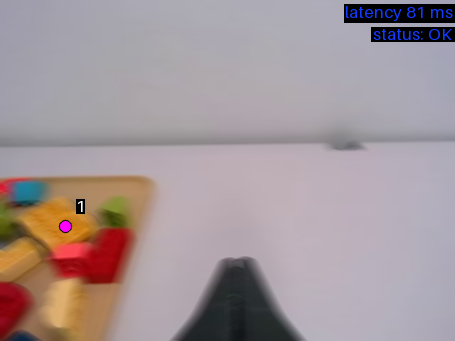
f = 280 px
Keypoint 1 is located 32.3 cm from the end effector's fingertips.
